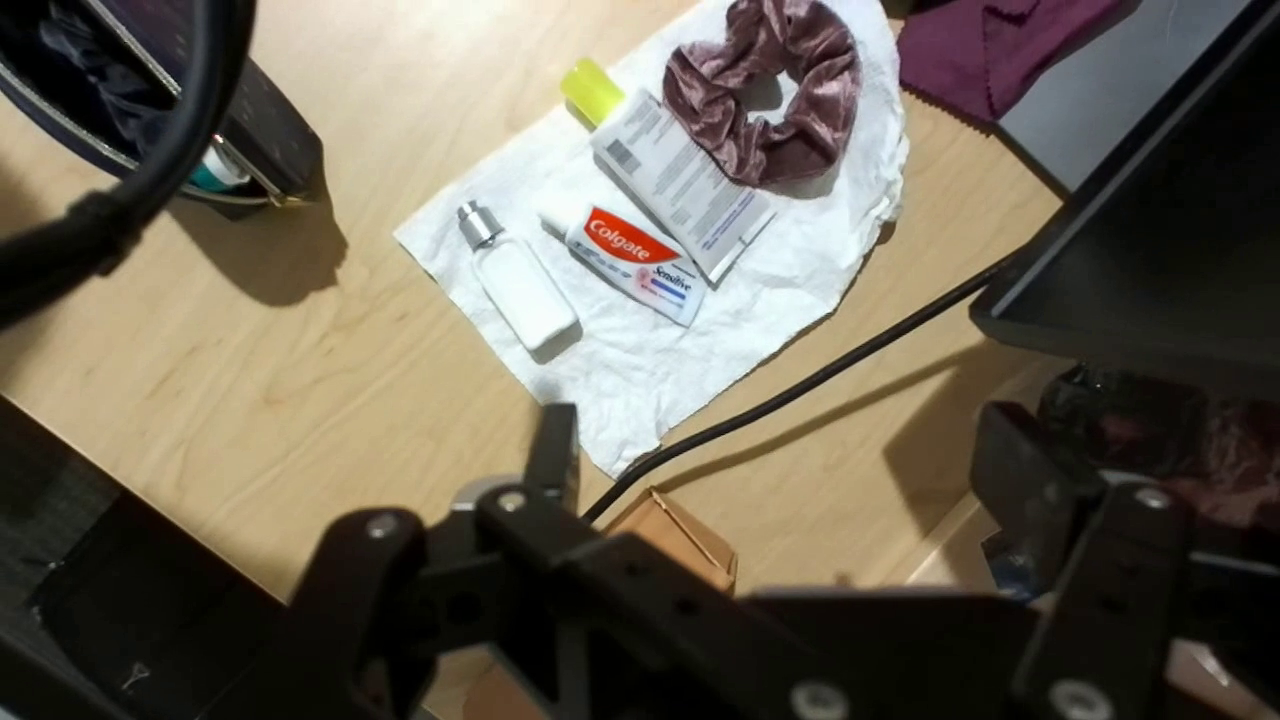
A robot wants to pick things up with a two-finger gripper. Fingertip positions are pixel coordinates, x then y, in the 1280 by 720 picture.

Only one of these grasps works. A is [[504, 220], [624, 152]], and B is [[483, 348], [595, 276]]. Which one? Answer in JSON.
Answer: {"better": "B", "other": "finger_hits_object"}

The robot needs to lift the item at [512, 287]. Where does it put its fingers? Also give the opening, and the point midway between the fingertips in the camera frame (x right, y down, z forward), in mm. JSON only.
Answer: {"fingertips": [[469, 299], [552, 242]], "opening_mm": 53, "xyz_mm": [-70, -48, 386]}

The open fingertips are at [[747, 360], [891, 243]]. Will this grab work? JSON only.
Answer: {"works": false, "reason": "misses"}

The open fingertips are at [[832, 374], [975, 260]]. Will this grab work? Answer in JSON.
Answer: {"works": true}

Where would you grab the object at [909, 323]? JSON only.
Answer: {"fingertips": [[738, 386], [764, 427]]}

